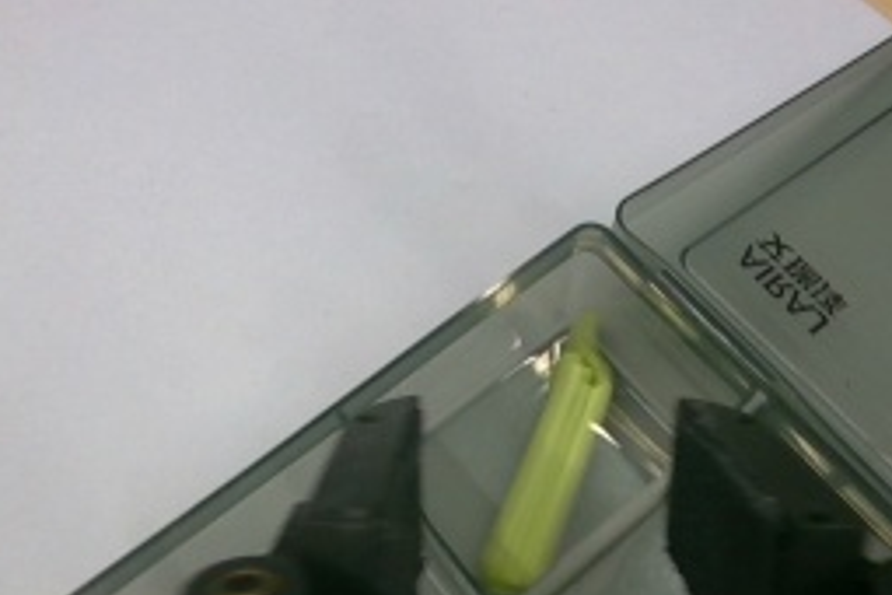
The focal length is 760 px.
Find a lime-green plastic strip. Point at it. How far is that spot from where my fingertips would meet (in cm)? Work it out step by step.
Where the fingertips would meet: at (545, 460), depth ≈ 11.2 cm
Lime-green plastic strip: at (582, 386), depth ≈ 17.1 cm
Forward = object depth - fingertip depth = 17.1 - 11.2 = 5.9 cm
Right of the fingertips ≈ 1.3 cm
Down from the fingertips ≈ -1.3 cm
Distance = √(forward² + right² + down²) = √(5.9² + 1.3² + (-1.3)²) = 6.2 cm
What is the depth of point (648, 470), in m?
0.175
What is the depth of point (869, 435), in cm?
16.5
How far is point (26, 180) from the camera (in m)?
0.206
